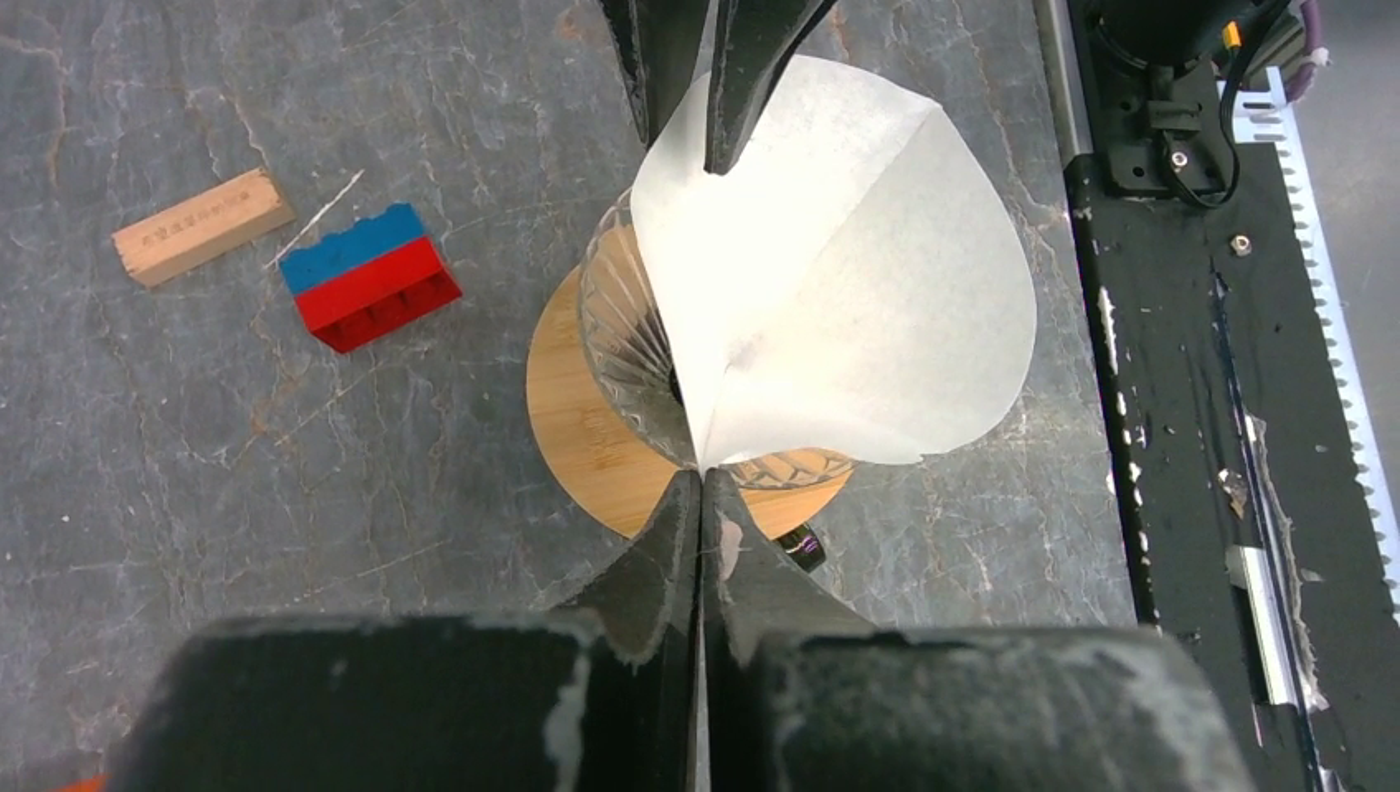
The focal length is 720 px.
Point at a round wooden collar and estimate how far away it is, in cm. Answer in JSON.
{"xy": [578, 405], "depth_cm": 24.0}
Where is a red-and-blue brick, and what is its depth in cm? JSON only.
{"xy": [368, 278], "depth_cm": 31.5}
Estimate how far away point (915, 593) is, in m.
0.324
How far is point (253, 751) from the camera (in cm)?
3.0
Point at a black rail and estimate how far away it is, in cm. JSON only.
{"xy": [1222, 330], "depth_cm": 36.1}
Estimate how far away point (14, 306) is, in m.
0.336
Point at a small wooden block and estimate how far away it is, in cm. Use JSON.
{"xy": [202, 226], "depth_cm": 33.5}
